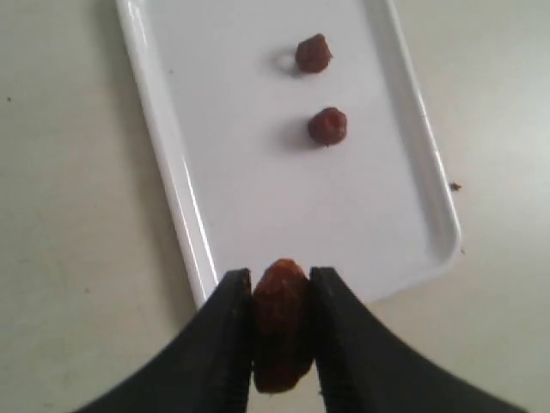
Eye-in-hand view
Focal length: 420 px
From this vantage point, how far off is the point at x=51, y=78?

10.2 inches.

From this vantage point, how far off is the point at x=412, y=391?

2.4 inches.

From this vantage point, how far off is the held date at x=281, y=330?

4.0 inches.

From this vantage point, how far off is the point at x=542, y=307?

13.3 inches.

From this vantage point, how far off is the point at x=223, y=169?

11.0 inches.

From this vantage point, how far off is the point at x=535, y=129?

13.9 inches.

